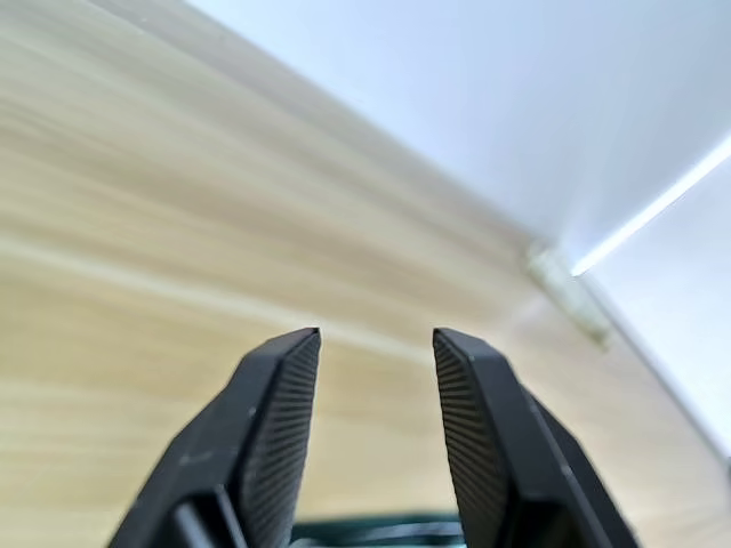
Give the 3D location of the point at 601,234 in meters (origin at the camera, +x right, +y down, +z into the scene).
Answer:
(0.533, -0.150, 0.804)

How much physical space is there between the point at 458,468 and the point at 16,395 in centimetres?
16.5

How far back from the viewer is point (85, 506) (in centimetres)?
12.6

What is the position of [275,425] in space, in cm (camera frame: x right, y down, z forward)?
(-1.8, 2.4, 6.5)

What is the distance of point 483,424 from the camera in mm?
63

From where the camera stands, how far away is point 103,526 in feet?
0.415

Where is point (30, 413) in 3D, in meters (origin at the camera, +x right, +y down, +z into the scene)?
(-0.130, 0.044, 0.130)

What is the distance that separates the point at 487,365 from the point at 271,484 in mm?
47

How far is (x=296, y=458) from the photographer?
0.076 meters

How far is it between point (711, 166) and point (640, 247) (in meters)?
0.208

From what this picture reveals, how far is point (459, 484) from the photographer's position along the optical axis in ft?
0.235

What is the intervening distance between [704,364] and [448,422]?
2.989 ft

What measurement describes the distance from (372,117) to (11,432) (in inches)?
21.13

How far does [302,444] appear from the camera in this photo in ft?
0.262

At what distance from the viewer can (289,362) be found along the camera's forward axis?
7.3 cm

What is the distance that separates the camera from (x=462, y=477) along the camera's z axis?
0.070 meters

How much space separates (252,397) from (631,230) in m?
0.987

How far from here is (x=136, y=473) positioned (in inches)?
5.58
